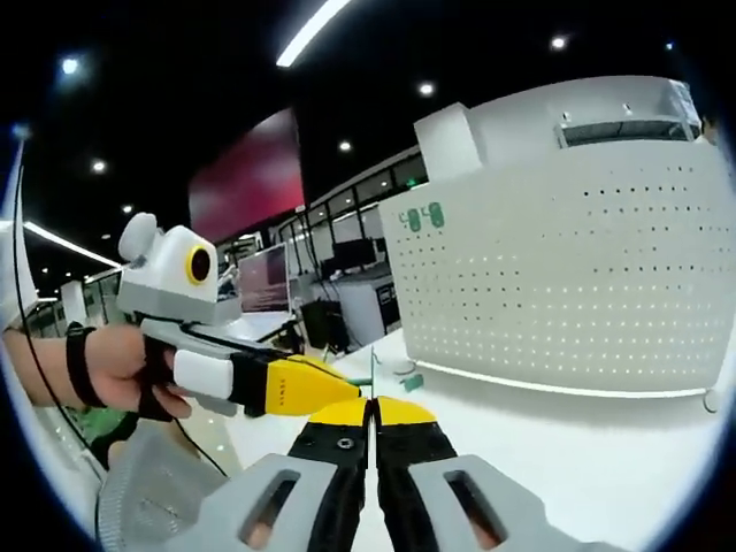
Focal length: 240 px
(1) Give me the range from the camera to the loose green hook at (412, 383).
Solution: 43.8 cm or so.
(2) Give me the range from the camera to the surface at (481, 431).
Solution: 27.8 cm or so.
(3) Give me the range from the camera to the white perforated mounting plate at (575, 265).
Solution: 24.6 cm or so.
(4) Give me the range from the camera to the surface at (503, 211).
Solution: 31.2 cm or so.
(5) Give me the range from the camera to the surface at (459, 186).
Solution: 35.6 cm or so.
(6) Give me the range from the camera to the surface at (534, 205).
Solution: 27.3 cm or so.
